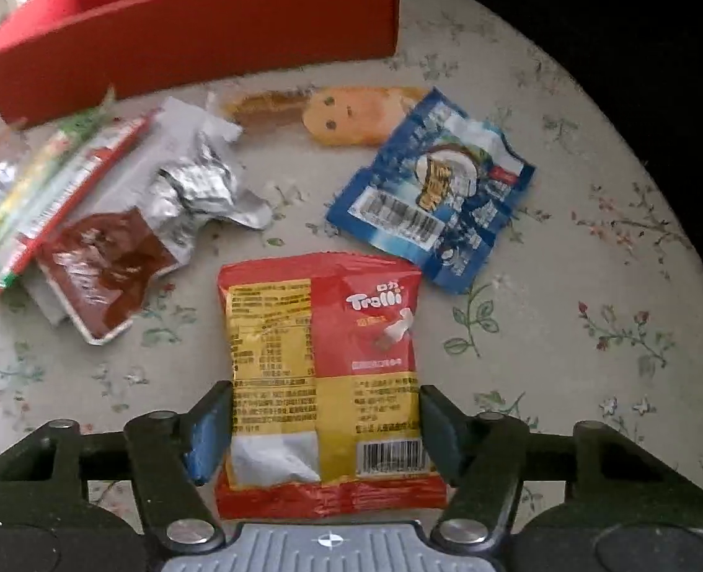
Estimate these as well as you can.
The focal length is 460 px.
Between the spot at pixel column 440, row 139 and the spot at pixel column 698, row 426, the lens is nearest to the spot at pixel column 698, row 426.
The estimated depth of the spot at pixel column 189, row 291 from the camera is 0.194 m.
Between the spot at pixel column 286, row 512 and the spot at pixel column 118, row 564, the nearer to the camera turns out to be the spot at pixel column 118, row 564.
